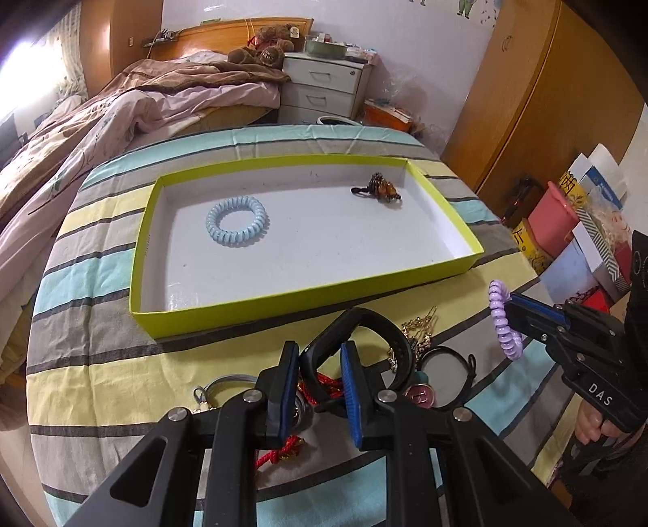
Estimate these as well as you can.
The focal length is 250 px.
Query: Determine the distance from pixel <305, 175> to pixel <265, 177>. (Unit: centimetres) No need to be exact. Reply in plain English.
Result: distance from pixel <305, 175> to pixel <265, 177> is roughly 4 centimetres
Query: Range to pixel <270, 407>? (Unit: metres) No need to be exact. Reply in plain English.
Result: In this image, the depth of pixel <270, 407> is roughly 0.08 metres.
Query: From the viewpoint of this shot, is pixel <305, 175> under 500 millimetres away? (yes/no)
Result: Yes.
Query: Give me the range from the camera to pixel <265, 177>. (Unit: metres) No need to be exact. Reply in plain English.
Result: The distance between the lens and pixel <265, 177> is 0.23 metres.
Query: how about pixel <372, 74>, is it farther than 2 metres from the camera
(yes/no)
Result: No.
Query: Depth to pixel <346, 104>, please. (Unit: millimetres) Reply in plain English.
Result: Pixel <346, 104> is at a depth of 993 millimetres.
